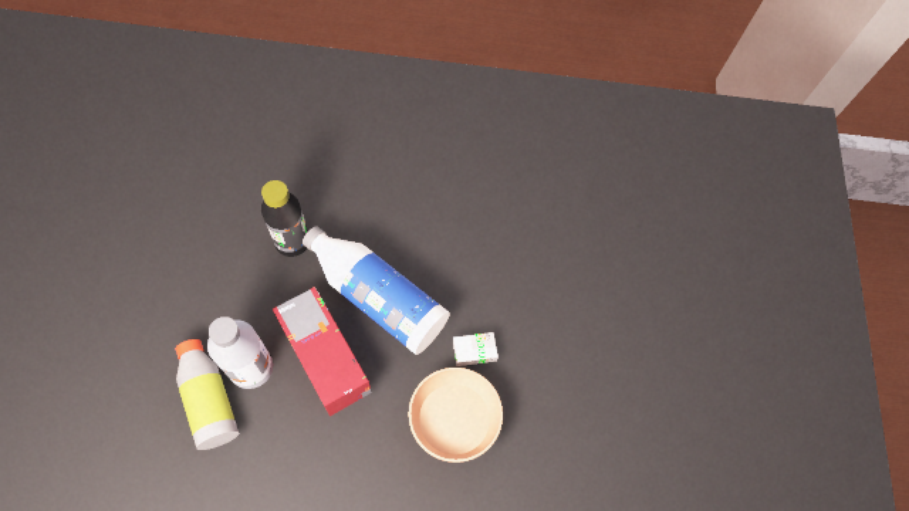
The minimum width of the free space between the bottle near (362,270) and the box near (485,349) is 0.8 inches.
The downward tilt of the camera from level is 65°.
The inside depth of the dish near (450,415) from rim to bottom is 1.2 inches.
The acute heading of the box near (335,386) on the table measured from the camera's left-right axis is 59°.
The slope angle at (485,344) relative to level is 0°.
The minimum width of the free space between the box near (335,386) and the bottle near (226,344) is 1.1 inches.
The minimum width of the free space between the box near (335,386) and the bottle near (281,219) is 3.0 inches.
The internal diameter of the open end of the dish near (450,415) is 4.2 inches.
